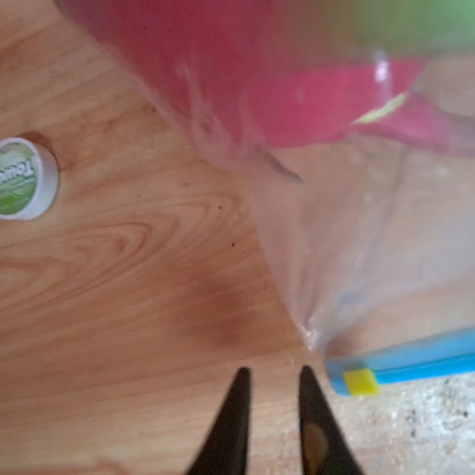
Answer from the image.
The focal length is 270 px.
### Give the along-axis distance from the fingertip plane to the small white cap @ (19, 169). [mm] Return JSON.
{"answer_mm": 94}

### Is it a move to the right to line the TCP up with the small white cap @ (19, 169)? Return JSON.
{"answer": false}

